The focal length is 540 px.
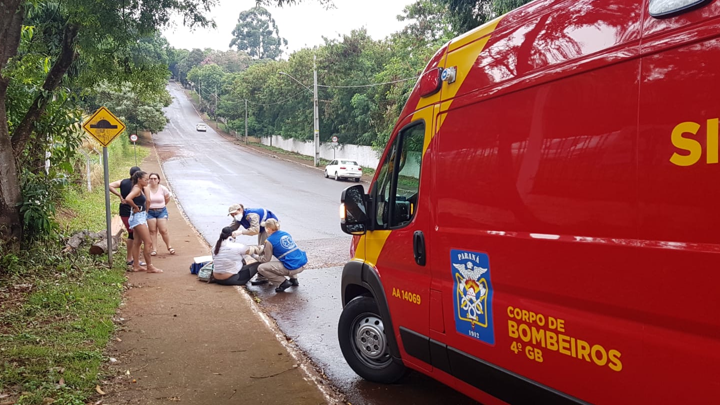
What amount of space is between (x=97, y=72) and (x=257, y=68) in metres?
49.7

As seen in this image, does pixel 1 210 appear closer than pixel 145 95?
Yes

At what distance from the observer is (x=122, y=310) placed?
6.40 m

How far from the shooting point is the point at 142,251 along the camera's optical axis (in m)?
9.94

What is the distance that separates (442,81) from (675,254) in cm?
188

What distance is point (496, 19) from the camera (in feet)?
10.8

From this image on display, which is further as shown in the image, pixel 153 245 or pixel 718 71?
pixel 153 245

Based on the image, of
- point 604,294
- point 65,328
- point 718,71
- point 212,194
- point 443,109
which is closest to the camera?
point 718,71

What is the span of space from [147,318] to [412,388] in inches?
134

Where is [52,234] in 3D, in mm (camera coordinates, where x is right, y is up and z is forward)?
(-4546, -470, 7948)

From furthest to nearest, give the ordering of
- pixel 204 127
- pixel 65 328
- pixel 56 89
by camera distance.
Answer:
pixel 204 127 → pixel 56 89 → pixel 65 328

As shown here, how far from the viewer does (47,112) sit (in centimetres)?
803

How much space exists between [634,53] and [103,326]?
5.41 meters

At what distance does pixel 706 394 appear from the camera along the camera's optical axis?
2012 millimetres

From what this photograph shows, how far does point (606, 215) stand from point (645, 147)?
13.0 inches

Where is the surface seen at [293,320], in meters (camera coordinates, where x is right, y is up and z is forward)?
(-0.78, -1.39, 6.32)

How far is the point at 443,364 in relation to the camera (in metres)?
3.48

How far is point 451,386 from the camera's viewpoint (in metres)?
3.54

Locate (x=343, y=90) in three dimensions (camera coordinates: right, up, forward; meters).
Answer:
(-1.20, 8.33, 40.09)

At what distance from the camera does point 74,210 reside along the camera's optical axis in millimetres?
12948

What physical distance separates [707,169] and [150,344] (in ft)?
16.4

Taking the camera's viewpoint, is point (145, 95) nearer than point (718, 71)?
No

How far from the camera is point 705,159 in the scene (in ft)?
6.45
